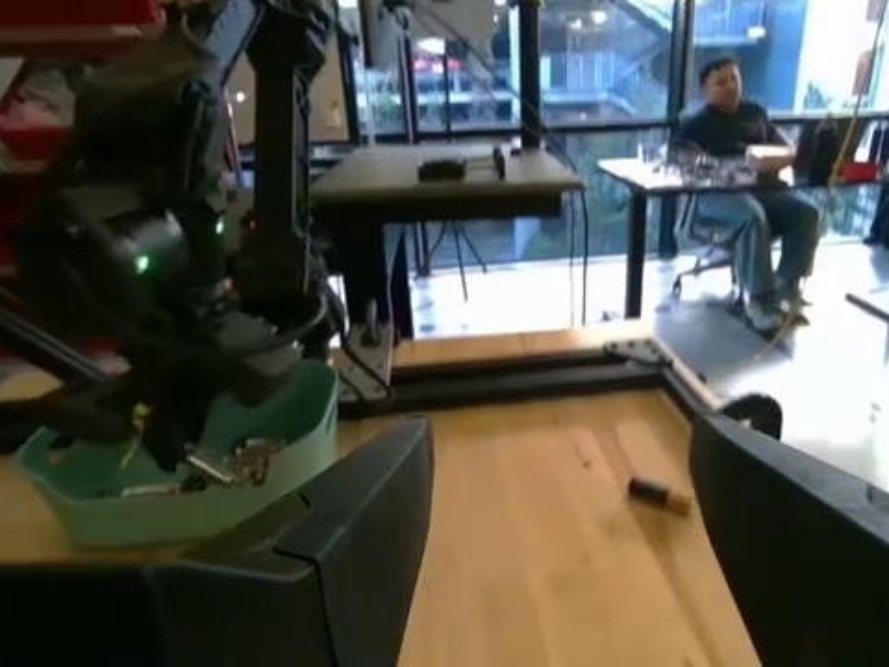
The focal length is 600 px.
How far does the hand have to reach forward to get level with the copper-tipped battery seen at (647,491) (meters)? Number only.
0.293
Relative to the gripper, is the copper-tipped battery seen at (647,491) on the left? Reply YES or NO.
NO
Vertically, in the tool's frame, how far is it from the tool tip's line to the copper-tipped battery seen at (647,491) (meters)?
0.221 down
